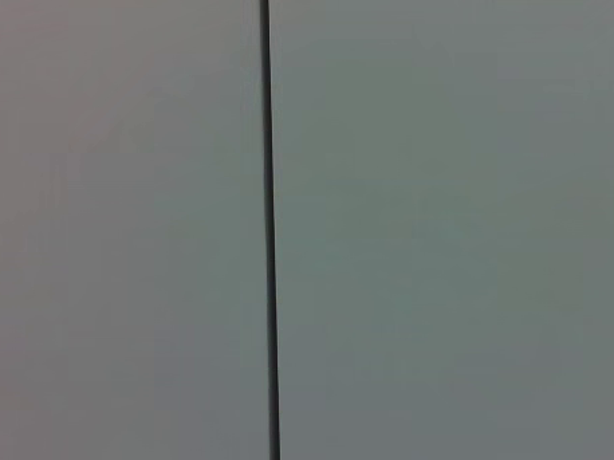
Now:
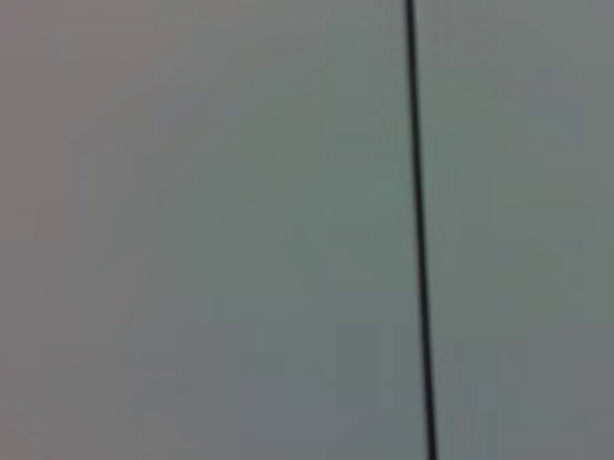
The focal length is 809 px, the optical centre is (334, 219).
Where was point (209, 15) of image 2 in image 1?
[63, 15]
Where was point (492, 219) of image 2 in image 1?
[335, 221]
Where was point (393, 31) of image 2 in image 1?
[244, 39]
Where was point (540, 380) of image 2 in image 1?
[377, 376]
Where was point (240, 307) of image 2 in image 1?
[88, 306]
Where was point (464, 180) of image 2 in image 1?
[309, 184]
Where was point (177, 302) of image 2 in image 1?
[24, 301]
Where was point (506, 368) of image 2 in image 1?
[345, 365]
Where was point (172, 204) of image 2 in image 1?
[21, 202]
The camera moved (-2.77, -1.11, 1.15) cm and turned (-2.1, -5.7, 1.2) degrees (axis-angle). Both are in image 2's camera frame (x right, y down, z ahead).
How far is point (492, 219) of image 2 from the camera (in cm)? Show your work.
Same point in image 1: (335, 221)
Lens distortion: small
Without the rotation = (335, 221) rotated by (2.1, 5.7, -1.2) degrees = (416, 190)
Parallax in x = 416 - 492 = -76 px
Pixels from centre = 416 - 334 = 82 px
Depth = (focal length * move right - pixels from centre * move ahead) / parallax = (809 * (-2.77) - 82 * 1.15) / (-76) = (-2240.93 - 94.3) / (-76) = -2335.23 / (-76) = 30.7 cm
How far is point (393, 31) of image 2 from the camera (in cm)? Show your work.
Same point in image 1: (244, 39)
Lens distortion: small
Without the rotation = (244, 39) rotated by (2.1, 5.7, -1.2) degrees = (320, 10)
Parallax in x = 320 - 393 = -73 px
Pixels from centre = 320 - 334 = -14 px
Depth = (focal length * move right - pixels from centre * move ahead) / parallax = (809 * (-2.77) - (-14) * 1.15) / (-73) = (-2240.93 - (-16.1)) / (-73) = -2224.83 / (-73) = 30.5 cm
